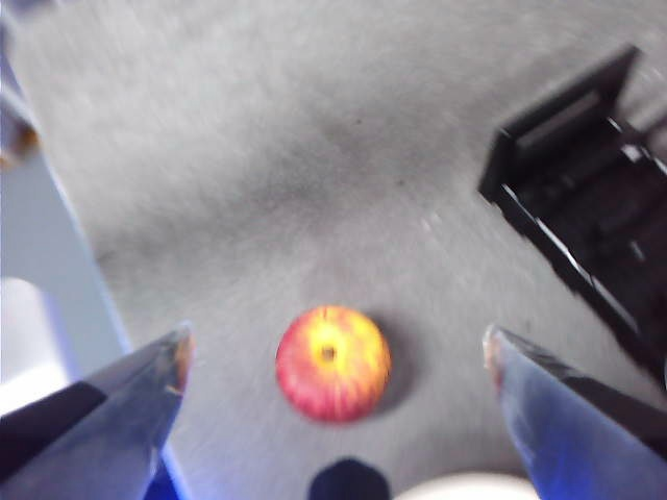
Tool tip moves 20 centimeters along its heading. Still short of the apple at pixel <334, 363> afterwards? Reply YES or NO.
NO.
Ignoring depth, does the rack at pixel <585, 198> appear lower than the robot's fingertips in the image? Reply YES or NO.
NO.
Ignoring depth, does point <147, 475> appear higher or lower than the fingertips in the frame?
Lower.
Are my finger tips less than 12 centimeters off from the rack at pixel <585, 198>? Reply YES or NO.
NO.
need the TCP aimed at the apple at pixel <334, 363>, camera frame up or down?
down
